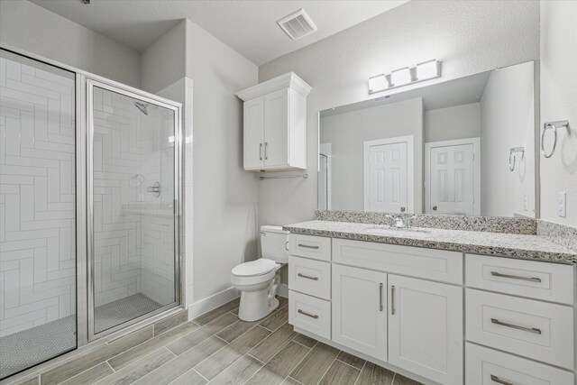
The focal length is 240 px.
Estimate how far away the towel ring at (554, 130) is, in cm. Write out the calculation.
Edge pixels: (548, 121), (548, 158)
True size ≈ 19.0 cm
Size in the image = 158 − 121 = 37 px
Distance = focal length × true size / size in the image = 240 × 19.0 / 37 = 123.2 cm
